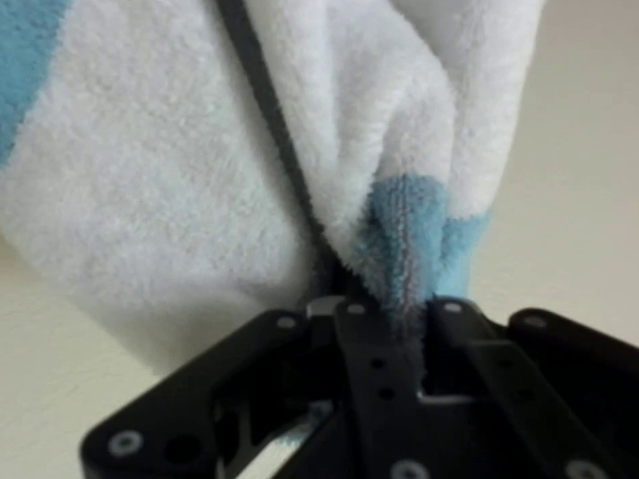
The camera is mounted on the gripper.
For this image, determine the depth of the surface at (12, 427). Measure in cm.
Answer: 24.6 centimetres
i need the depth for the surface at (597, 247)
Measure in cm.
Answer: 36.4 centimetres
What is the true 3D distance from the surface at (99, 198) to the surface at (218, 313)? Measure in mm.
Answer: 44 millimetres
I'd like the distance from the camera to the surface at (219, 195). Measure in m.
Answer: 0.130 metres
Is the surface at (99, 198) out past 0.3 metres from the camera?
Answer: no
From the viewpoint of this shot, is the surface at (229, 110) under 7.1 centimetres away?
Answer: no
